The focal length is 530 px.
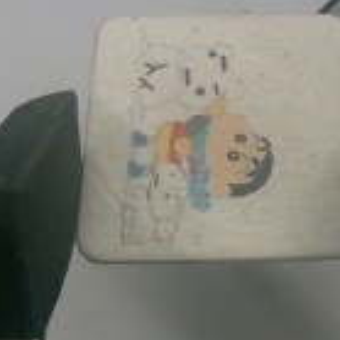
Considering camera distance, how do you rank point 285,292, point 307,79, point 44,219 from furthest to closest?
point 285,292 → point 307,79 → point 44,219

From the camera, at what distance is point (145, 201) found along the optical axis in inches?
3.53

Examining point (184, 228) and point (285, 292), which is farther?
point (285, 292)

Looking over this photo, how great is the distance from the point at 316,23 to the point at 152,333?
9.1cm

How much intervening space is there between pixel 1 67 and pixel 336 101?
137mm

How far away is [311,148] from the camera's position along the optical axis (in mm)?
92

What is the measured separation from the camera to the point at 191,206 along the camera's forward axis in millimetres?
89

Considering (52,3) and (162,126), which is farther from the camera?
(52,3)

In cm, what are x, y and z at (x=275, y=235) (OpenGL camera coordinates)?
(1.7, -1.1, -8.6)

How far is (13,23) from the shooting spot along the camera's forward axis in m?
0.204

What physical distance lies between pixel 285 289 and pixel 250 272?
10 mm

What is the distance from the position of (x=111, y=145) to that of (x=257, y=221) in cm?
2.9

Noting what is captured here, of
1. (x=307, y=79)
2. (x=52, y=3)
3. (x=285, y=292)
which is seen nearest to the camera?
(x=307, y=79)

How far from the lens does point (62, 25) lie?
0.663 feet

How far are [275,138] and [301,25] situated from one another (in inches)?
1.02

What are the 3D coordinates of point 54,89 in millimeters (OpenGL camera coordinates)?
(-40, 29, -187)

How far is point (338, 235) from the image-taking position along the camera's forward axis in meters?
0.086

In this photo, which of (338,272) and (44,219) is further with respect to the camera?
(338,272)

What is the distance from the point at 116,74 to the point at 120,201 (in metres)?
0.025

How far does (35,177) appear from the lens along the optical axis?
0.238 feet

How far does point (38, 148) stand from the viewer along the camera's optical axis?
0.076m

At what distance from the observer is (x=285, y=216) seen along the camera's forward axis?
87mm

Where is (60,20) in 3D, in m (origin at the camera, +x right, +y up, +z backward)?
(-0.042, 0.058, -0.203)
